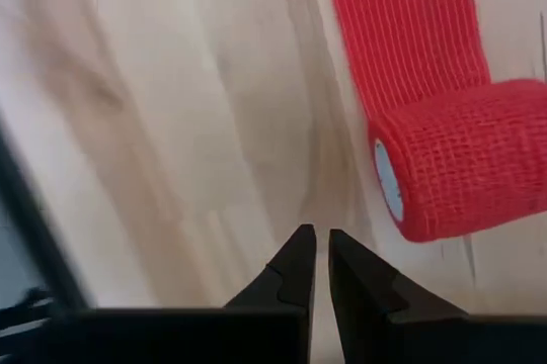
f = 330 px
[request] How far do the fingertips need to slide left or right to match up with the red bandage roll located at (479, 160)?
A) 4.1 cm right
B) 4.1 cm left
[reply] A
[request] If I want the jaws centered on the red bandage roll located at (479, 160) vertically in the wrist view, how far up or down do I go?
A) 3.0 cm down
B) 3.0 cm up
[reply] B
